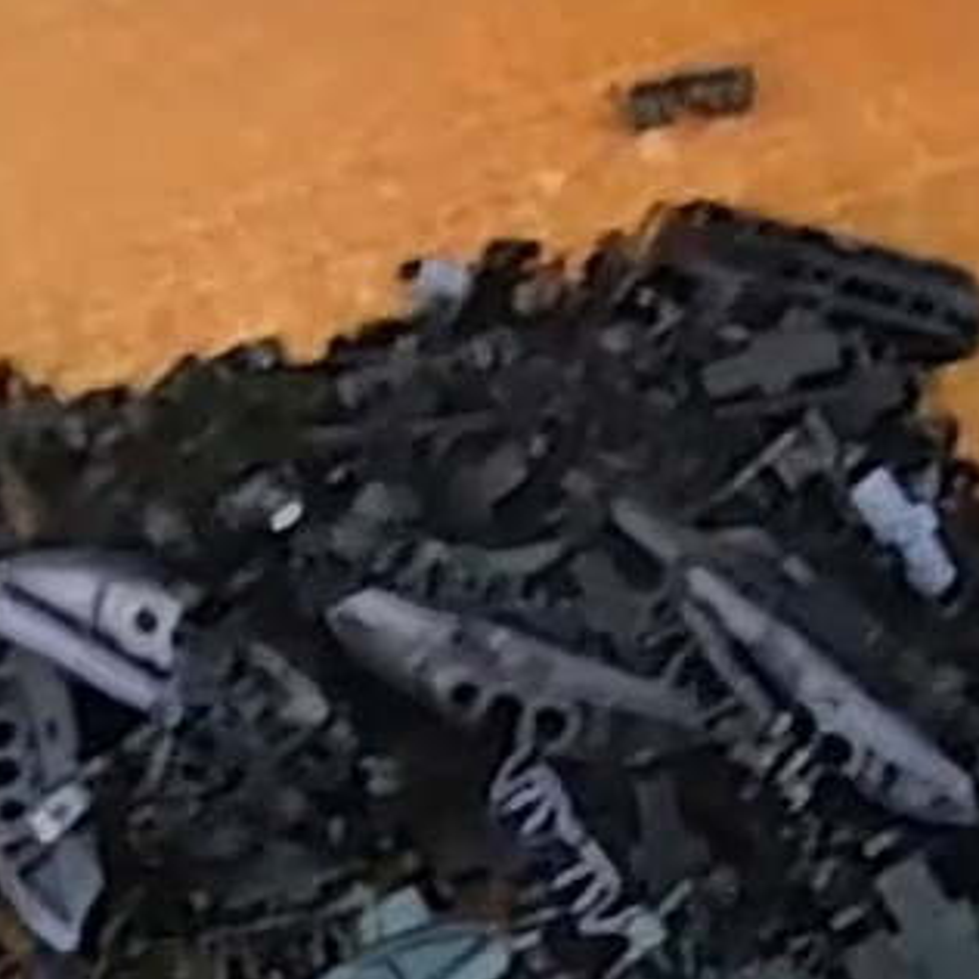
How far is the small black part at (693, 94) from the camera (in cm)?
51.6
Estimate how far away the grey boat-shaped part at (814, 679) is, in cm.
39.6
